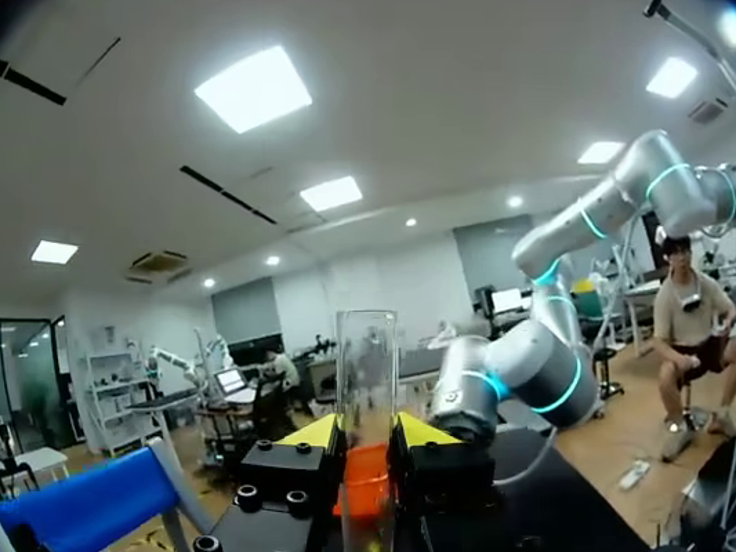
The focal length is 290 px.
1. How far off is the point at (374,61) from the point at (279,427), in meters?
2.41 m
2. I'd like to know which is nearer the camera: the point at (374,61) or the point at (316,414).
the point at (374,61)
3. Give me the range from the camera to the point at (207,301). (Unit: meters)
5.97 m
4. At what distance from the camera does the point at (271,180) appear, in meters?
2.63 m
5. Find the distance between the point at (209,331) and the point at (501,202). (Unit: meters)
6.33 m
6. Which one is more distant from the lens: the point at (501,202) or the point at (209,331)?
the point at (209,331)
7. Could you estimate how far the point at (279,427) is from the camera, in meters?
1.63 m
8. Estimate the true distance between the point at (316,414) and the point at (271,180). (Unit: meters)
3.00 m
